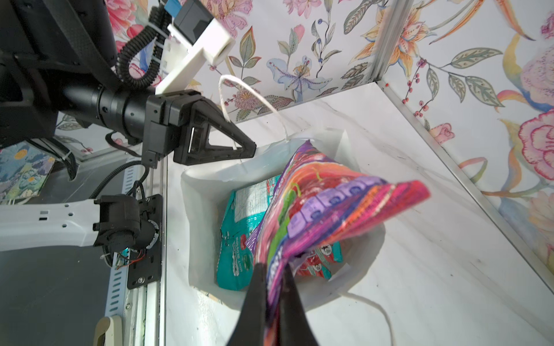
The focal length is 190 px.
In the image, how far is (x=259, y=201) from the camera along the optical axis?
0.277 meters

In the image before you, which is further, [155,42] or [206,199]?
[206,199]

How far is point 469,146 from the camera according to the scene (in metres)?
0.460

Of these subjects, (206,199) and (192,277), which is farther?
(206,199)

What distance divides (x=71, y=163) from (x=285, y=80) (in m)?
0.696

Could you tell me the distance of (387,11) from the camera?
0.530 metres

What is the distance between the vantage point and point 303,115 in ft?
1.990

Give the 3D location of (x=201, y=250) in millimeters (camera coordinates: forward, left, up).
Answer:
(223, 79, -94)

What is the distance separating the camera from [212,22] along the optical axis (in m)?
0.175

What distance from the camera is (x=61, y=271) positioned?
0.457 meters

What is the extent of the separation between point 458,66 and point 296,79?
395mm

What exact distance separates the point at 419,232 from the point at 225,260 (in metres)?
0.409

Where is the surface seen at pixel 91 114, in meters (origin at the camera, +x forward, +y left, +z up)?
(0.195, 0.180, 0.045)

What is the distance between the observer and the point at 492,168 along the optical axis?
0.426 metres

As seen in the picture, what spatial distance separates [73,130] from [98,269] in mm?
376

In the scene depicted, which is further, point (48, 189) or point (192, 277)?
point (48, 189)

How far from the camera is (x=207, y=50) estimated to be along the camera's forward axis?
0.181m
